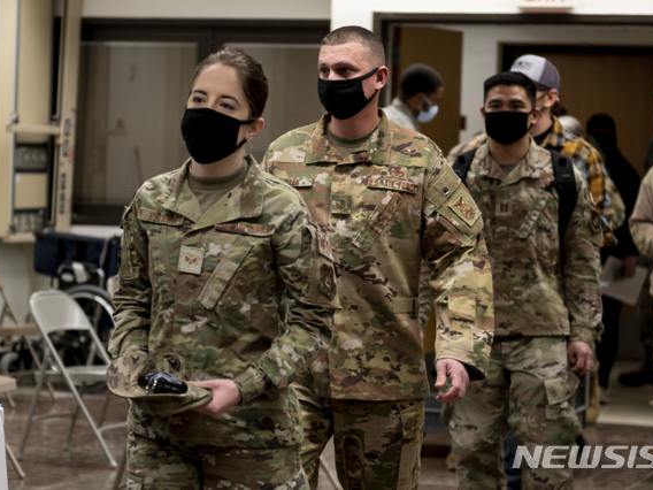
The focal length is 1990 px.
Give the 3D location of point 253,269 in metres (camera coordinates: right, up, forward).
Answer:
(-0.17, -0.06, 4.57)

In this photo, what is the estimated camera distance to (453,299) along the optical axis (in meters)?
5.74

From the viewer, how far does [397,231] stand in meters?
5.95

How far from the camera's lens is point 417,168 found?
5.98 meters

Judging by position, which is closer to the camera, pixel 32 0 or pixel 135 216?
pixel 135 216

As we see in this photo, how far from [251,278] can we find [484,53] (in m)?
14.4

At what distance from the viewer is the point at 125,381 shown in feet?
14.5

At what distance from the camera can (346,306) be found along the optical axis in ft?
19.8

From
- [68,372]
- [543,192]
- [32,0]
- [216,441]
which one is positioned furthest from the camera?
[32,0]

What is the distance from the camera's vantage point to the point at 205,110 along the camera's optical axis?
4660 mm

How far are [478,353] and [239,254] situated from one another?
1.27 metres

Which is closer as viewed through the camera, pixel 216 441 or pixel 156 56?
pixel 216 441

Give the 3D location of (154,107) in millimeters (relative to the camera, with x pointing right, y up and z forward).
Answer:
(-1530, 1223, 17739)

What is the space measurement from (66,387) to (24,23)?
9.96ft

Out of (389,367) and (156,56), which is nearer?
(389,367)

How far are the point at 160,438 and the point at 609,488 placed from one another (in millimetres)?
6344

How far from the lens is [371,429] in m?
5.92

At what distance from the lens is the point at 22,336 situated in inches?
596

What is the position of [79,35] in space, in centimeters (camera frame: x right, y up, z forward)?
(-216, 184, 1747)

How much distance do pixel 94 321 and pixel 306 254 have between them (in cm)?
1057

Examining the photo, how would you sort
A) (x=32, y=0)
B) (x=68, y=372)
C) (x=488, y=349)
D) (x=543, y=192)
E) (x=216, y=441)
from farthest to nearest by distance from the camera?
(x=32, y=0), (x=68, y=372), (x=543, y=192), (x=488, y=349), (x=216, y=441)

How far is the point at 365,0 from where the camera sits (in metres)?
13.0

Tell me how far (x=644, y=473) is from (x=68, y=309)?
367 centimetres
